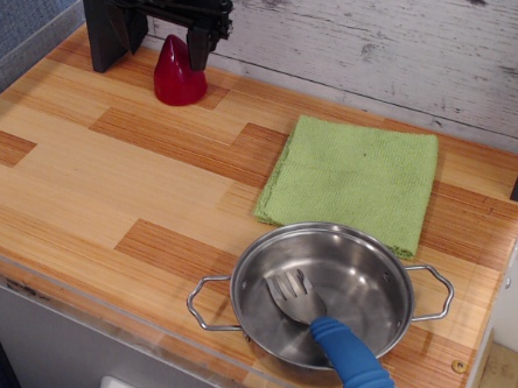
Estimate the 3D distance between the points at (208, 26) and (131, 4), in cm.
6.1
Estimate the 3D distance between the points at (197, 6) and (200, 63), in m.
0.052
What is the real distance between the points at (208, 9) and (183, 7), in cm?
1.7
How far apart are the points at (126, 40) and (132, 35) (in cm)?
0.6
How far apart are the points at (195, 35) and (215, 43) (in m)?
0.041
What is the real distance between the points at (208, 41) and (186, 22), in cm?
2.1
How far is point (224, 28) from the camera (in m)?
0.485
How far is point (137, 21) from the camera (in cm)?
52.5
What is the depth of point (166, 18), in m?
0.498
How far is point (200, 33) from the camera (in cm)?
48.2
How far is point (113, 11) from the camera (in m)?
0.499
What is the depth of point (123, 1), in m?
0.498
